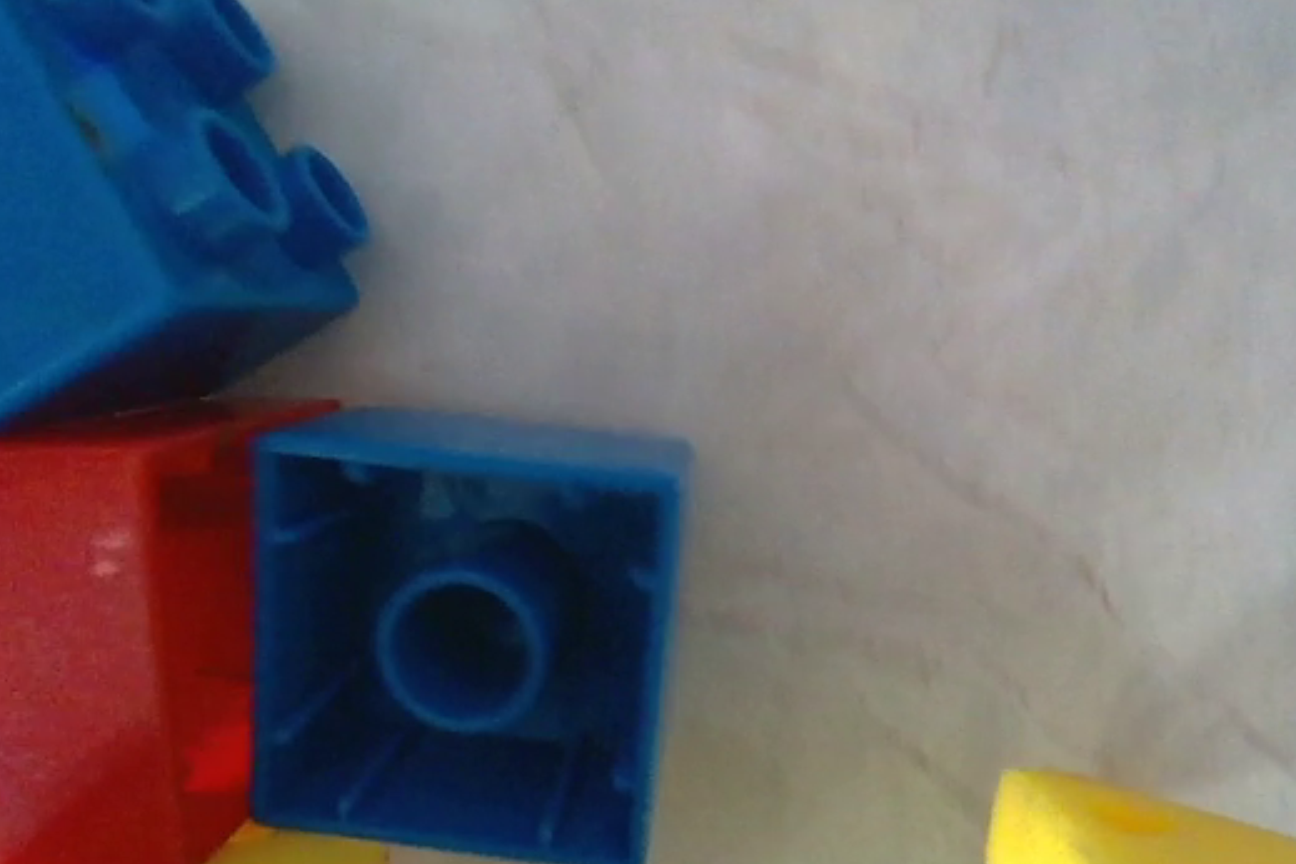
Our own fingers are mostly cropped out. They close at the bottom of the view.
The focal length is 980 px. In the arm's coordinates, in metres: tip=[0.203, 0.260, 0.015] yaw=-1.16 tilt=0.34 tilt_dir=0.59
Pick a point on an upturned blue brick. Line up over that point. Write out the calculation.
Upturned blue brick: at (468, 640)
Where the gripper would land: (686, 799)
Gap right in the image ≈ -0.018 m
Gap up in the image ≈ 0.020 m
Image right, in the arm's axes = (cos(yaw), sin(yaw)) = (cos(-1.16), sin(-1.16)) = (0.399, -0.917)
Image up, in the arm's axes = (-sin(yaw), cos(yaw)) = (0.917, 0.399)
Move = gap right × image right + gap up × image up = -0.018 × (0.399, -0.917) + 0.020 × (0.917, 0.399) = (0.011, 0.024) m
New position = tip + move = (0.203, 0.260) + (0.011, 0.024) = (0.214, 0.284) m
Length of the move = √(0.011² + 0.024²) = 0.026 m
Lined up before the move (within 0.02 m)? 0.026 ≥ 0.02, so no
